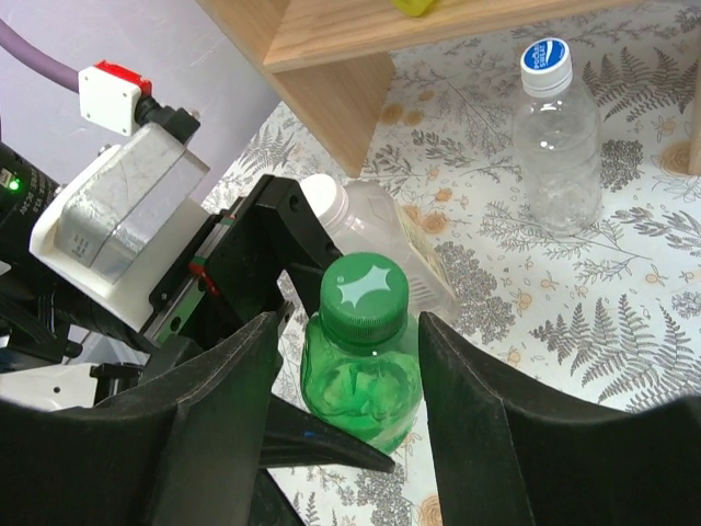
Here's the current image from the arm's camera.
1. How far from the camera would you say point (113, 213) is?
Seen from the camera, point (113, 213) lies at a depth of 12.1 centimeters.
2. Which one is closer up, point (495, 365) or point (236, 77)?
Between point (495, 365) and point (236, 77), the one more in the foreground is point (495, 365).
3. What's the distance to point (370, 130) from the camera position?
The photo places point (370, 130) at a depth of 61.8 centimeters.
4. Tell me the distance from the viewpoint to point (286, 218).
The depth of point (286, 218) is 19.7 centimeters.
5. What's the range from the camera to point (363, 443)?
Point (363, 443) is at a depth of 19.4 centimeters.
6. What's the depth of point (114, 331) in this frame?
Point (114, 331) appears at a camera distance of 21.6 centimeters.
7. For the log: distance between point (113, 213) and point (236, 77)?
Straight-line distance, point (113, 213) to point (236, 77): 70.3 centimeters.
